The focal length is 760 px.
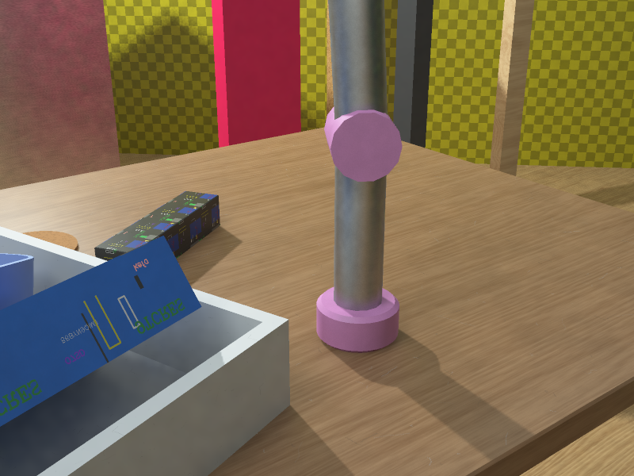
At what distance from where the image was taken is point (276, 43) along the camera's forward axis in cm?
204.1

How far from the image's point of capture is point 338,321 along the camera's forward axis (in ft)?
2.134

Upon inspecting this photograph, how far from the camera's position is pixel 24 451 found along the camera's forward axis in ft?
1.754

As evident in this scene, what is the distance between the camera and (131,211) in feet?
3.221

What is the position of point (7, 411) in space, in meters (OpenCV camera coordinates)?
(-0.170, 0.095, 0.418)

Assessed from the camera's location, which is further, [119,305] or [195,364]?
[195,364]

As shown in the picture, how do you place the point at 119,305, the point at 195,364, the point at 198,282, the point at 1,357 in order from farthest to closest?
the point at 198,282
the point at 195,364
the point at 119,305
the point at 1,357

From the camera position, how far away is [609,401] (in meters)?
0.610

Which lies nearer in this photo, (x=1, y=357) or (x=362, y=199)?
(x=1, y=357)

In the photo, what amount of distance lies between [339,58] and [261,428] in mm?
284

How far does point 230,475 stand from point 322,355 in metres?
0.166

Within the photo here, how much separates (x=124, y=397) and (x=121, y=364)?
4.9 centimetres

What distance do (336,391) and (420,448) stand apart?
92 mm

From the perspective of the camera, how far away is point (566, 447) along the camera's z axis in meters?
1.869

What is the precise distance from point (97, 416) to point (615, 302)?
0.495 metres

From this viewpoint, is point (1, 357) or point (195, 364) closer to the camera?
point (1, 357)

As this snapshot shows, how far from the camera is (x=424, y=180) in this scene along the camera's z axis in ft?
3.600

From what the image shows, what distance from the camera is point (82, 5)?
96.23 inches

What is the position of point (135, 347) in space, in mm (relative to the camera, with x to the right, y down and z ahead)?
(-156, 94, 654)

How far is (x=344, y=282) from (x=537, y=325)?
0.193 meters

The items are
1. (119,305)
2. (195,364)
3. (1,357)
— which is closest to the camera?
(1,357)

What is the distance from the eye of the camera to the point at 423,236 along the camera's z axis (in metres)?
0.903

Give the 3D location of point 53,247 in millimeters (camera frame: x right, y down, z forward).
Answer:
(-237, 9, 684)
